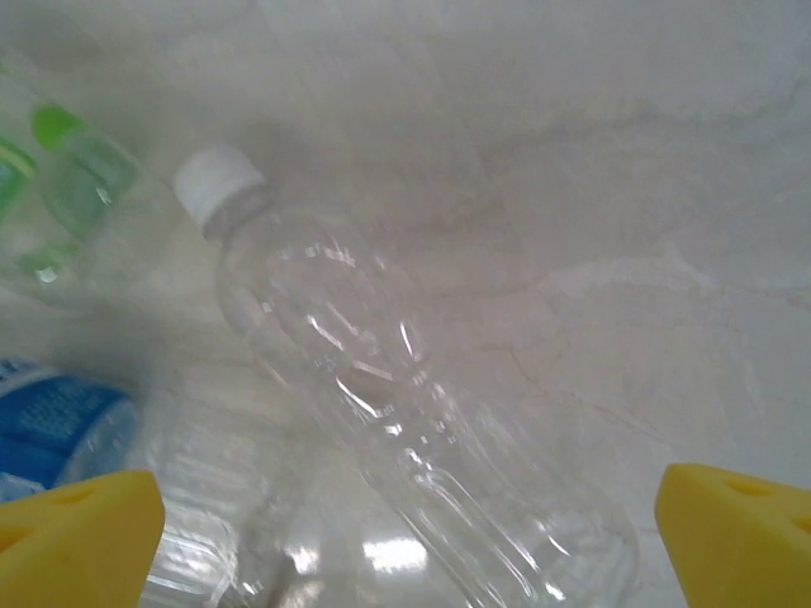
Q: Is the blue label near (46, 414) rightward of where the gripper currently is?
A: No
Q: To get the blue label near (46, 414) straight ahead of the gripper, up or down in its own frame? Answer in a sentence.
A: The gripper should go down.
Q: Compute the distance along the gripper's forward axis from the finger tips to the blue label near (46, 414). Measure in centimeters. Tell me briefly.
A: About 5.3 cm, forward only.
